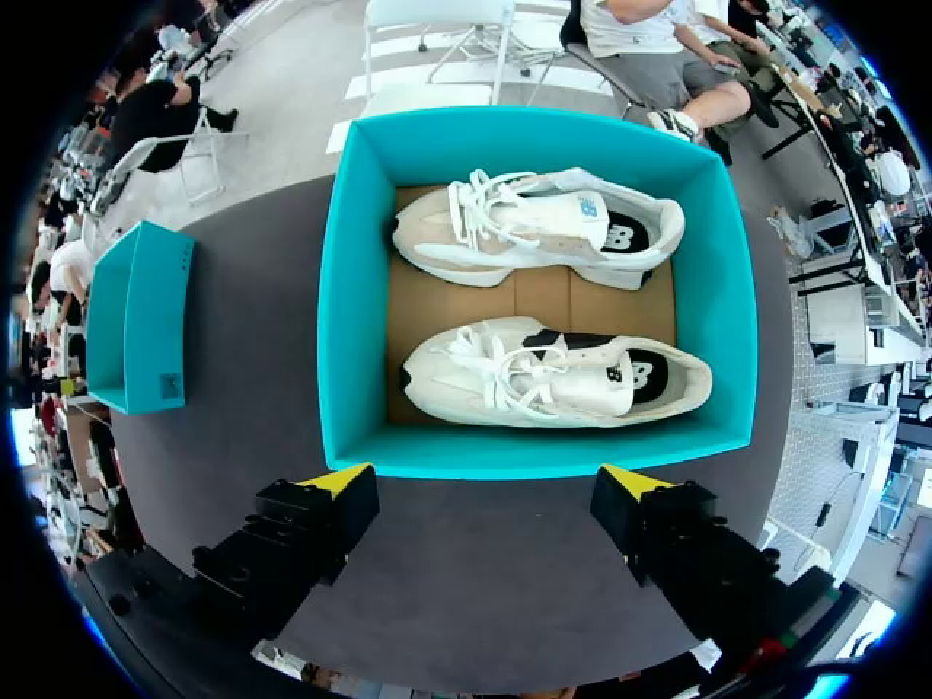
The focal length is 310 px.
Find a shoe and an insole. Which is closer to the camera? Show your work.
Shoe: at (513, 372), depth ≈ 24.6 cm
Insole: at (629, 236), depth ≈ 28.8 cm
Depths: 24.6 < 28.8
Answer: shoe
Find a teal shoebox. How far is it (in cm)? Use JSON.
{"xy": [431, 146], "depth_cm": 24.6}
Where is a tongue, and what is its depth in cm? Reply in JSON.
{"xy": [577, 214], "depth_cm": 24.0}
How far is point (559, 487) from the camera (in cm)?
34.1
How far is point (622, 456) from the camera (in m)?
0.210
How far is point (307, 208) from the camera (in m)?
0.333
